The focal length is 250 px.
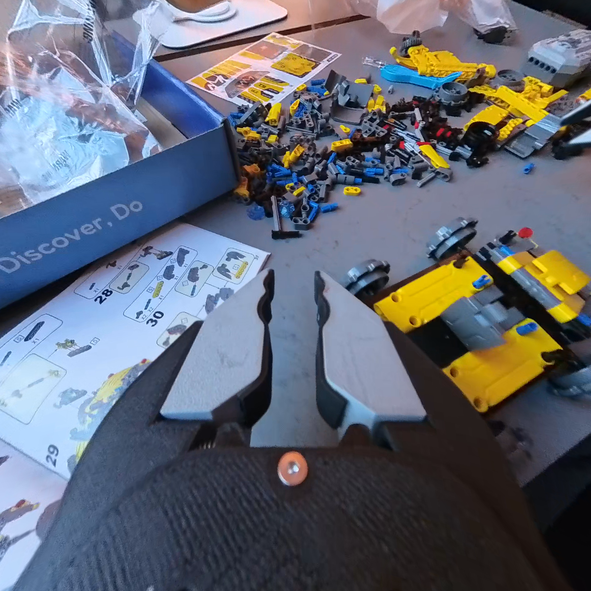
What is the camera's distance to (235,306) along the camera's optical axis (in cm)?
10.1

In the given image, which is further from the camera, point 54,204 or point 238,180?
point 238,180

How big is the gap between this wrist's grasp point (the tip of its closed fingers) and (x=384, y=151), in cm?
19.9

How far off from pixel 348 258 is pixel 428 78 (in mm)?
298

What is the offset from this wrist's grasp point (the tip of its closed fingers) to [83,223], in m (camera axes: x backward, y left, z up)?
(-0.016, 0.143, 0.034)

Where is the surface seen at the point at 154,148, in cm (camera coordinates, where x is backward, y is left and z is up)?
(-21.4, 12.2, 12.7)

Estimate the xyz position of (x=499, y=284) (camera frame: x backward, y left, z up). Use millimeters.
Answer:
(-155, -128, 7)

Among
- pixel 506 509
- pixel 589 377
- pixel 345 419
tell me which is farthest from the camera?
pixel 589 377

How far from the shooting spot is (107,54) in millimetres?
226

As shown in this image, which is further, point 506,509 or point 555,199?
point 555,199

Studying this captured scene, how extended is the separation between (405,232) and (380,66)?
29.4 cm

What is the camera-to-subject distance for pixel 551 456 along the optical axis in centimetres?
14.4

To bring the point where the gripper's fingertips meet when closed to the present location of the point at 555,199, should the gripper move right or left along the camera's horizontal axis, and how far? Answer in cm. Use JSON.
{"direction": "right", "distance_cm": 24.8}

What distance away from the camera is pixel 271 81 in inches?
12.94

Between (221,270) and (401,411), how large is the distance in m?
0.169

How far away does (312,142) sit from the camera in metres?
0.259

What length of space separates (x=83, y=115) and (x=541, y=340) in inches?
14.44

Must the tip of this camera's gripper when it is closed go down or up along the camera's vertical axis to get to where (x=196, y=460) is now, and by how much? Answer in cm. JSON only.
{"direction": "down", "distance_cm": 4.9}

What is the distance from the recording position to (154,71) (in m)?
0.229

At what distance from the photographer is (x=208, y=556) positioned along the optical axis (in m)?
0.040

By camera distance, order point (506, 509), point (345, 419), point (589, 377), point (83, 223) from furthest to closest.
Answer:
point (83, 223) → point (589, 377) → point (345, 419) → point (506, 509)

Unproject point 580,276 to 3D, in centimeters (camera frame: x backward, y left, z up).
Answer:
(-13.8, -15.8, 1.1)

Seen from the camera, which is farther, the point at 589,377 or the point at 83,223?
the point at 83,223

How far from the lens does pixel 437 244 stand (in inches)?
7.11

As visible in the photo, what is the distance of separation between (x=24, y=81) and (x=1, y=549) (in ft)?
1.047

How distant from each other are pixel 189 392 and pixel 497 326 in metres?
0.147

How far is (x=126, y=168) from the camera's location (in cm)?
16.3
